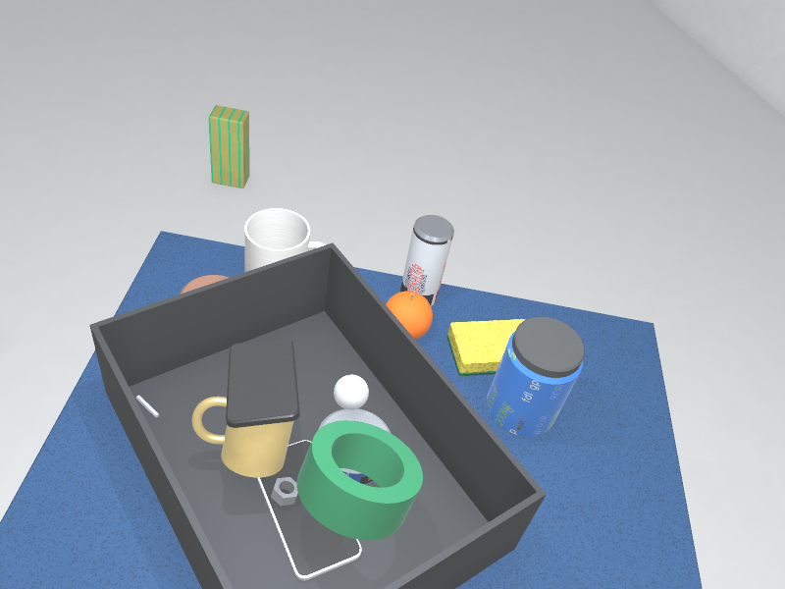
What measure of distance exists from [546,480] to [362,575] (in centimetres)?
24.8

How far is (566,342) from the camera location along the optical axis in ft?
2.707

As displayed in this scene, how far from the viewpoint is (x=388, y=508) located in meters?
0.665

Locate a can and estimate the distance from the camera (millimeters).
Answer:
[427, 256], 936 millimeters

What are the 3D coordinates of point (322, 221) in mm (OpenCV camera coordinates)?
(-222, -231, 2277)

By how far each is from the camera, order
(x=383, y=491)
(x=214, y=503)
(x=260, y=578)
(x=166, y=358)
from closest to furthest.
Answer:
1. (x=383, y=491)
2. (x=260, y=578)
3. (x=214, y=503)
4. (x=166, y=358)

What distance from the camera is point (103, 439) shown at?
80.4cm

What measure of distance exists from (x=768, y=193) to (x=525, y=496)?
2.485 metres

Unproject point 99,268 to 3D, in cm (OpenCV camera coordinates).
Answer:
(-81.6, -7.2, 200.7)

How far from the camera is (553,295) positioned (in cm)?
218.5

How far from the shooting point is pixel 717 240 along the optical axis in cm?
249.8

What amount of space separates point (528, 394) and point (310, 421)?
10.12 inches

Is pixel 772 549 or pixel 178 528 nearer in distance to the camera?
pixel 178 528

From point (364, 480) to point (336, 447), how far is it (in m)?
0.080

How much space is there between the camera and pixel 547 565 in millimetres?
772

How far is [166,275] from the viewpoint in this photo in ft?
3.249

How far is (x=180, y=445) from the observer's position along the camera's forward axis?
2.653 ft

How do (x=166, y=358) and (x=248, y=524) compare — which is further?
(x=166, y=358)

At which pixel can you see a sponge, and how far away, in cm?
(480, 345), 94.2 cm
